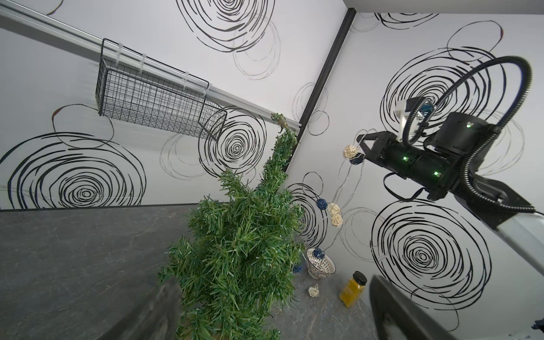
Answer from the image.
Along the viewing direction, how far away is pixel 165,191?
75.9 centimetres
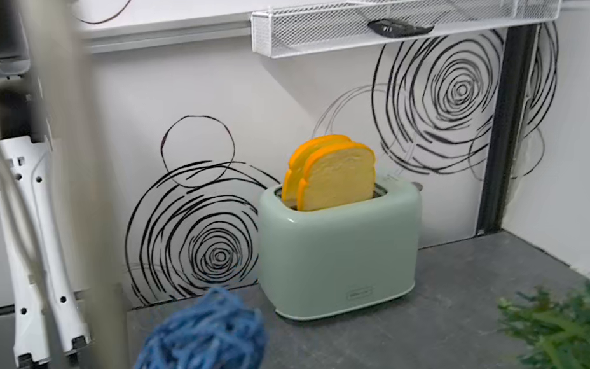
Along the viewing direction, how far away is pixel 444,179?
89.1 centimetres
